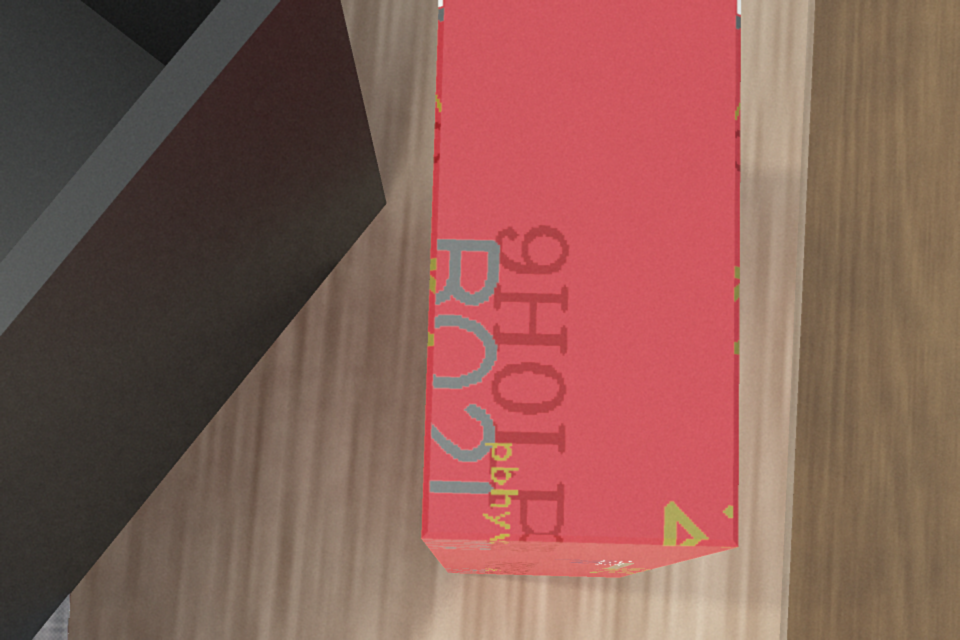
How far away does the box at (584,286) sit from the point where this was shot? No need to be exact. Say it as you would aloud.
twenty-three centimetres
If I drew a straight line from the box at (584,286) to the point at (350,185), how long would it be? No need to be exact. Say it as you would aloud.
sixteen centimetres
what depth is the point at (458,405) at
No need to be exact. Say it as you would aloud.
twenty-three centimetres
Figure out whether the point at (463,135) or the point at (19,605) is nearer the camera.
the point at (463,135)
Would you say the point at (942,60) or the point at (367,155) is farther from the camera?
the point at (942,60)
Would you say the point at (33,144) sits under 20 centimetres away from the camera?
no
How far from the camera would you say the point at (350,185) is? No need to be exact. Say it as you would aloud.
thirty-nine centimetres
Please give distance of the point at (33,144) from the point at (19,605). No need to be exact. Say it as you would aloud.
eleven centimetres
